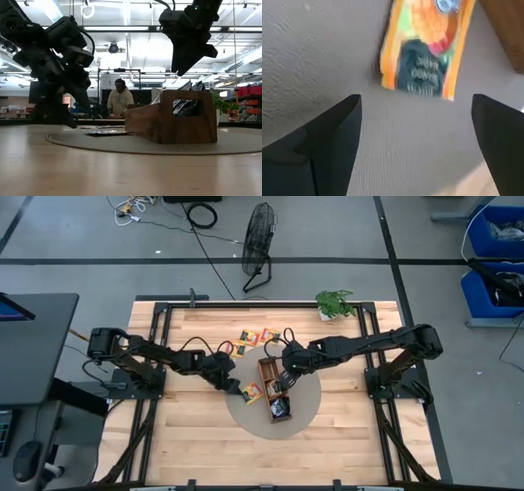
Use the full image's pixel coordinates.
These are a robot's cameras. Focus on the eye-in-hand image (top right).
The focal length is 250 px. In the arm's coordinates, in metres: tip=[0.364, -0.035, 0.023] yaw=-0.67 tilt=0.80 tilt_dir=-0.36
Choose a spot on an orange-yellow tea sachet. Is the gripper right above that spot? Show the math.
Orange-yellow tea sachet: pixel (428, 22)
Going straight down, the gripper lands at: (378, 96)
Gap right in the image ≈ 0.026 m
Gap up in the image ≈ 0.037 m
Image right, in the arm's axes = (cos(yaw), sin(yaw)) = (cos(-0.67), sin(-0.67)) = (0.784, -0.621)
Image up, in the arm's axes = (-sin(yaw), cos(yaw)) = (0.621, 0.784)
Move = gap right * image right + gap up * image up = 0.026 * (0.784, -0.621) + 0.037 * (0.621, 0.784) = (0.043, 0.013) m
New position = tip + move = (0.364, -0.035) + (0.043, 0.013) = (0.407, -0.022) m
Distance to move = sqrt(0.043^2 + 0.013^2) = 0.045 m
Lined up (within 0.02 m)? 0.045 >= 0.02, so no
